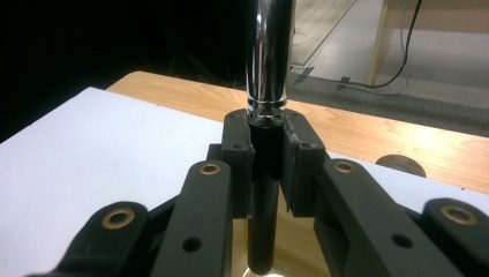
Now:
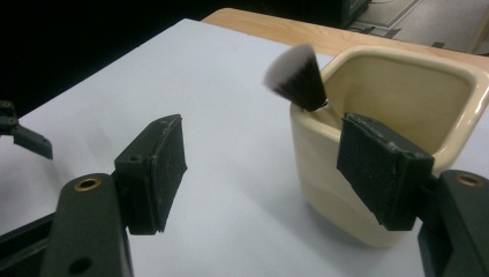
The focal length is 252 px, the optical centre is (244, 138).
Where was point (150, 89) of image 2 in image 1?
[38, 184]
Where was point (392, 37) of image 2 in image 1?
[308, 75]
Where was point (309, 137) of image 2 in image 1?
out of view
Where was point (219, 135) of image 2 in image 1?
hidden
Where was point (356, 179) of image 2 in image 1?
on the gripper
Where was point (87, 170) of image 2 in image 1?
out of view
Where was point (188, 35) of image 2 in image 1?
[91, 108]
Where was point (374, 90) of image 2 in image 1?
hidden
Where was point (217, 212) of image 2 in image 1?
out of view
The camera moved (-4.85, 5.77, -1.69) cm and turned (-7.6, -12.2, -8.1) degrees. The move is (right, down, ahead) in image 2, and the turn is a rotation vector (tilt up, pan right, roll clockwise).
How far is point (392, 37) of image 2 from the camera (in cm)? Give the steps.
Match in image 1: (308, 75)
Lens distortion: small
Without the rotation = (308, 75) rotated by (7.6, 12.2, 8.1) degrees = (386, 46)
Shift in y = 46 - 37 = 9 px, too small to triangulate
Depth ~ 143.5 cm
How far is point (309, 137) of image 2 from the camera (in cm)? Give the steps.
Match in image 1: out of view, so can't triangulate
Depth ~ 13.8 cm
